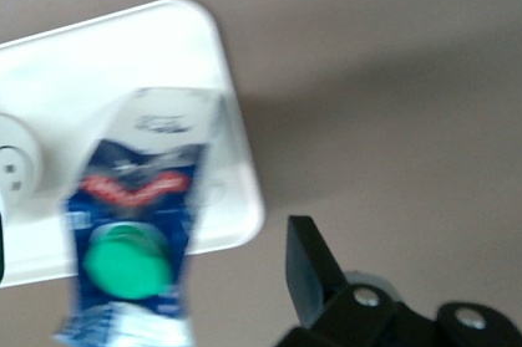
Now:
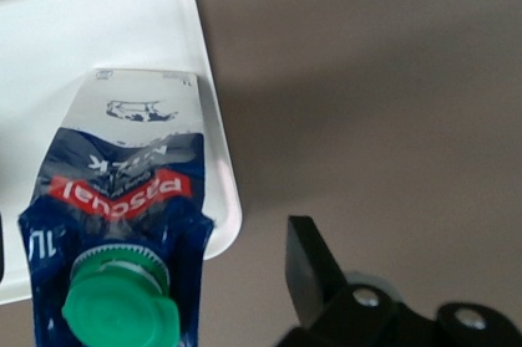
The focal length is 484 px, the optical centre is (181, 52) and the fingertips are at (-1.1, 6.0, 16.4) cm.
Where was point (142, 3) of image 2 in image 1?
[173, 33]
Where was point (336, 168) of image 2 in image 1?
[349, 171]
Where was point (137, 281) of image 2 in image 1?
[142, 247]
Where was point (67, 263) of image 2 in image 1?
[97, 233]
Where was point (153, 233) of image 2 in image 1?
[158, 215]
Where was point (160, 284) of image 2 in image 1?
[158, 250]
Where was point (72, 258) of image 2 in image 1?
[100, 230]
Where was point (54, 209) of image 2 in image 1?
[88, 198]
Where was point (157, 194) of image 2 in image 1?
[162, 188]
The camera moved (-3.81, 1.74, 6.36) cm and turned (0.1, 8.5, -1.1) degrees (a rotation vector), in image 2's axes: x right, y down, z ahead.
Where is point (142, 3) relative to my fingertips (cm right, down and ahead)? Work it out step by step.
Match in image 1: (173, 33)
Lens distortion: small
Corrected for the turn = (173, 33) rotated by (-0.1, -8.5, 1.1) degrees = (101, 33)
Parallax in x = 101 - 142 = -41 px
Pixels from centre = 101 - 181 = -80 px
Depth = (focal length * move right - pixels from centre * move ahead) / parallax = (484 * (-3.81) - (-80) * 6.36) / (-41) = (-1844.04 - (-508.8)) / (-41) = -1335.24 / (-41) = 32.6 cm
Right of the camera = (x - centre x) * depth / focal length = (142 - 181) * 32.6 / 484 = -2.6 cm
Down from the camera = (y - centre y) * depth / focal length = (3 - 52) * 32.6 / 484 = -3.3 cm
Offset = (right, down, depth) - fingertips = (-2.6, -3.3, 32.6) - (-1.1, 6.0, 16.4) = (-1.5, -9.3, 16.2) cm
Between the fingers? no
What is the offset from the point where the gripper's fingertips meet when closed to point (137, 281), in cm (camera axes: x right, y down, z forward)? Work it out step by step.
Match in image 1: (142, 247)
Lens distortion: small
Corrected for the turn = (142, 247) rotated by (-0.1, -8.5, 1.1) degrees = (64, 251)
Parallax in x = 64 - 137 = -73 px
Pixels from centre = 64 - 181 = -117 px
Depth = (focal length * move right - pixels from centre * move ahead) / parallax = (484 * (-3.81) - (-117) * 6.36) / (-73) = (-1844.04 - (-744.12)) / (-73) = -1099.92 / (-73) = 15.1 cm
Right of the camera = (x - centre x) * depth / focal length = (137 - 181) * 15.1 / 484 = -1.4 cm
Down from the camera = (y - centre y) * depth / focal length = (281 - 52) * 15.1 / 484 = 7.1 cm
Offset = (right, down, depth) - fingertips = (-1.4, 7.1, 15.1) - (-1.1, 6.0, 16.4) = (-0.3, 1.1, -1.3) cm
Between the fingers? maybe
